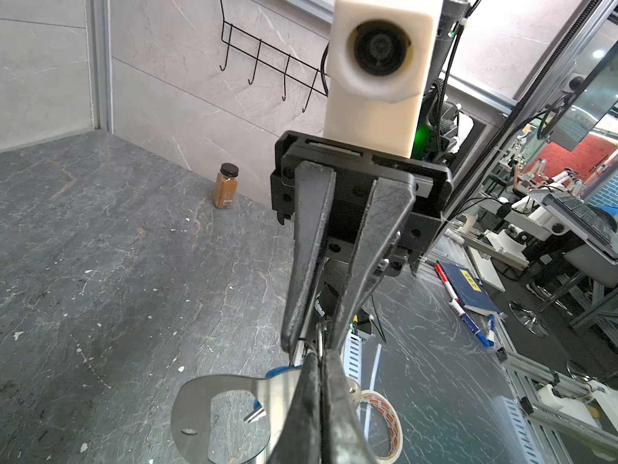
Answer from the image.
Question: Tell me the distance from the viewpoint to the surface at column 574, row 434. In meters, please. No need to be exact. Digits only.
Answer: 0.54

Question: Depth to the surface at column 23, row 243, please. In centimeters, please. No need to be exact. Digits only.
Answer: 45

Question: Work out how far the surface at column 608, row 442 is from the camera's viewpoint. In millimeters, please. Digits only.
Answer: 547

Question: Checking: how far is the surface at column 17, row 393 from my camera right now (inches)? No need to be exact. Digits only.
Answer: 13

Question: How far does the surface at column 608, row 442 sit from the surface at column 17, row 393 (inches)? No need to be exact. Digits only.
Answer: 41

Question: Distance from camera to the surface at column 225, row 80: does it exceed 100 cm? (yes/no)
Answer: no

